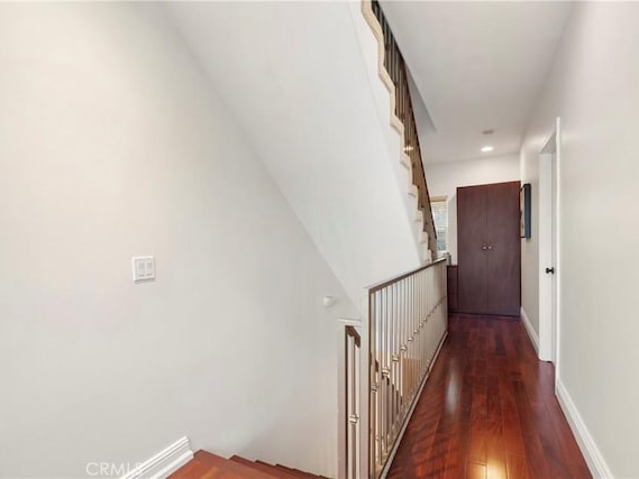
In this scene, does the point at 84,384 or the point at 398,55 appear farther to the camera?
the point at 398,55

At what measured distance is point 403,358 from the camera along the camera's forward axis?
2.18 meters

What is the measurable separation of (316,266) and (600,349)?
2.24 m

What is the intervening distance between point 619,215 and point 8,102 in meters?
2.53

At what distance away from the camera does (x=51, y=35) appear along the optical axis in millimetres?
1414

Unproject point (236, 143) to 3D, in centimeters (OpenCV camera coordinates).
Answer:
(-62, -72, 248)

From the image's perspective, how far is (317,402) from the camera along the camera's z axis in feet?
11.3

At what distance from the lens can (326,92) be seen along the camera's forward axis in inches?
85.9

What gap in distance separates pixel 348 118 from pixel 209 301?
154 centimetres

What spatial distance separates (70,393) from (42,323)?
13.6 inches

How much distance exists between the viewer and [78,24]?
4.93 feet

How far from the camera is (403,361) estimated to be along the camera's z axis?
7.21 feet

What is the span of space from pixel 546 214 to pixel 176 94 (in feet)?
10.7

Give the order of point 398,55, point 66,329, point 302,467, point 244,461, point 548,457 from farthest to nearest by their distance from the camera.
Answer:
point 302,467, point 398,55, point 244,461, point 548,457, point 66,329

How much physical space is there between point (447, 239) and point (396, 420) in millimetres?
4542

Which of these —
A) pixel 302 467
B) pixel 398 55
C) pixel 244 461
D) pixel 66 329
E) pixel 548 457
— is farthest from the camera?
pixel 302 467

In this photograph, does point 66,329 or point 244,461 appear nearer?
point 66,329

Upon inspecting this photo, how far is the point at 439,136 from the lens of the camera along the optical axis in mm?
4717

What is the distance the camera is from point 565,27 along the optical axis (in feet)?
7.93

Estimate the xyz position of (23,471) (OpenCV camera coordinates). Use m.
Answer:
(-1.18, 0.93, 1.30)

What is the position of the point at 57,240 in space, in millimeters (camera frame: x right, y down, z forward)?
(-1142, 5, 1431)

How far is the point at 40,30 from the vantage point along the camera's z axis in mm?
1381
